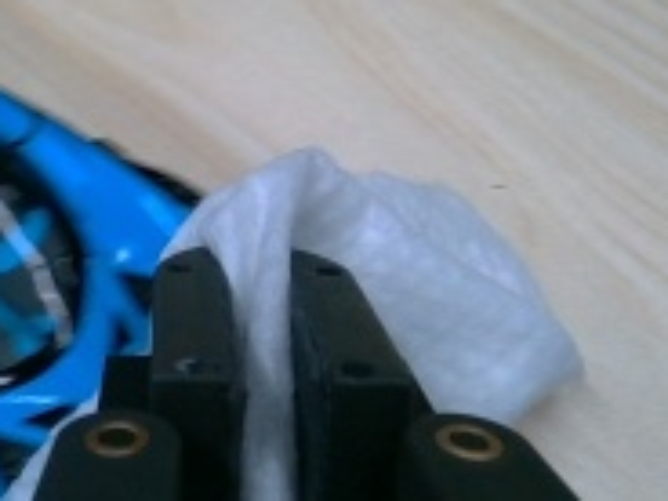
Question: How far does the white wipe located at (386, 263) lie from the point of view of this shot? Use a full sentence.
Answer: The z-distance from the camera to the white wipe located at (386, 263) is 104 mm.

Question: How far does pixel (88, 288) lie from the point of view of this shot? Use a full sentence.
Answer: The z-distance from the camera to pixel (88, 288) is 109 mm.

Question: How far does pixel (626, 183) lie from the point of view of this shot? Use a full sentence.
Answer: The z-distance from the camera to pixel (626, 183) is 156 mm.

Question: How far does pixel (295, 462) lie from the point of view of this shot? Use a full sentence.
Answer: The z-distance from the camera to pixel (295, 462) is 81 mm.

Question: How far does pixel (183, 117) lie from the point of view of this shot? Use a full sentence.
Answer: The z-distance from the camera to pixel (183, 117) is 158 mm.

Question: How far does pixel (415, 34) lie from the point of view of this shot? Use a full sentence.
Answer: The z-distance from the camera to pixel (415, 34) is 171 mm.

